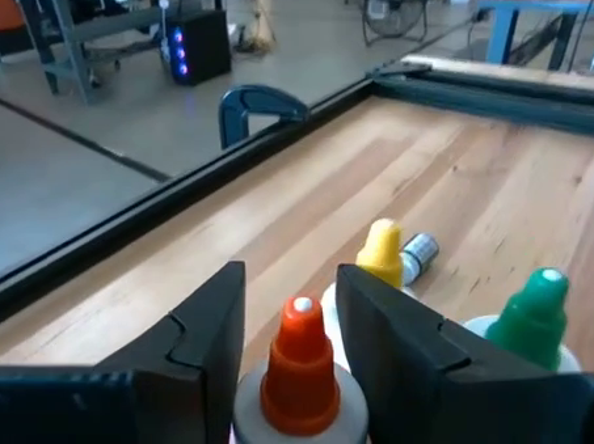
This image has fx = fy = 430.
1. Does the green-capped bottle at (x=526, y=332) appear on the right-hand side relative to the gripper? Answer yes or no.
Yes
